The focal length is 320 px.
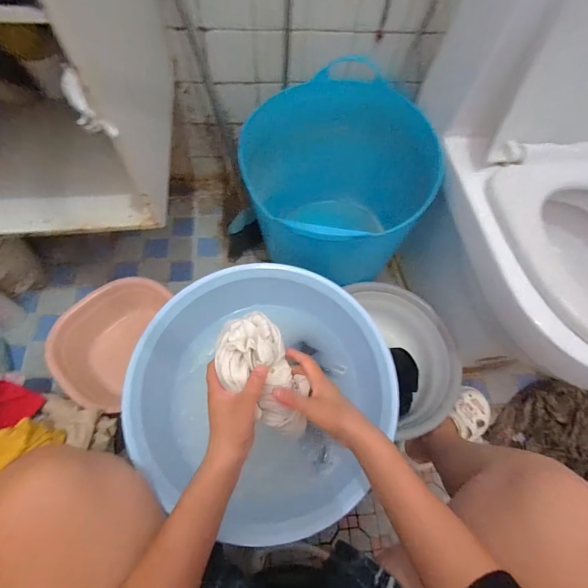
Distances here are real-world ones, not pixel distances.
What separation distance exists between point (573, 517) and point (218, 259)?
33.37 inches

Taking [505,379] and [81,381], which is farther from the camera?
[505,379]

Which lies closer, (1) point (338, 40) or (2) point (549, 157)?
(2) point (549, 157)

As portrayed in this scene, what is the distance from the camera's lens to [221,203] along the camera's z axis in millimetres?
1030

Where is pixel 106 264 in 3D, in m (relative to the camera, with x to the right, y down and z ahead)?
(-0.546, -0.085, 0.937)

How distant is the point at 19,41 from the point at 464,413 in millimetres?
1129

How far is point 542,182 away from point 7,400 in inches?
42.69

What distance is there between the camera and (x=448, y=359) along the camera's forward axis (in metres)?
0.734

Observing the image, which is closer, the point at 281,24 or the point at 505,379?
the point at 281,24

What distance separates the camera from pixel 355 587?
0.397m

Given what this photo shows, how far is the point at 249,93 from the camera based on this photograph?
81.5cm

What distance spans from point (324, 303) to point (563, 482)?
412 millimetres

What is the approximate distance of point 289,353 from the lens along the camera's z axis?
45.2 cm

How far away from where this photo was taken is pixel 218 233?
1026 millimetres

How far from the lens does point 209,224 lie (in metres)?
1.015

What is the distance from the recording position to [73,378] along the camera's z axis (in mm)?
730

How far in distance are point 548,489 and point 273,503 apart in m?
0.346

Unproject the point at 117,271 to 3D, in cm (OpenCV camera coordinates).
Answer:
(-48.7, -6.2, 88.6)

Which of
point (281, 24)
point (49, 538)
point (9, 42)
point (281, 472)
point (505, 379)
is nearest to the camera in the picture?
point (49, 538)

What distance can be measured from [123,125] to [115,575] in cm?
75.5

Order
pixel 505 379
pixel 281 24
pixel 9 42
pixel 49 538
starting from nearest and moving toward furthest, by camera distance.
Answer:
pixel 49 538
pixel 9 42
pixel 281 24
pixel 505 379

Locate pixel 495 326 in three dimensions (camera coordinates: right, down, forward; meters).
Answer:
(0.368, 0.059, 0.588)

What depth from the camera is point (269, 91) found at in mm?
828
